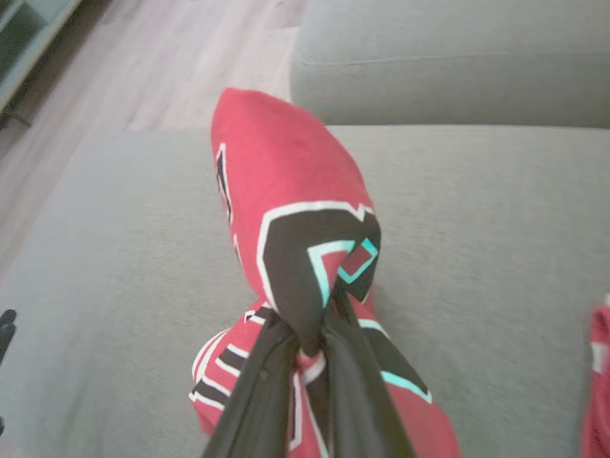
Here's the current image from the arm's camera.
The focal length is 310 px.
Checking the point at [359, 84] against the point at [469, 303], the farther from the camera turns out to be the point at [359, 84].
Between the point at [181, 122] and the point at [489, 421], the object deeper in the scene is the point at [181, 122].
The point at [600, 24] sits 35.1 cm from the camera.
The range from the camera to the point at [507, 436] is 19.5 cm.
The camera's distance to the point at [394, 325] comes out to 24.8 cm.
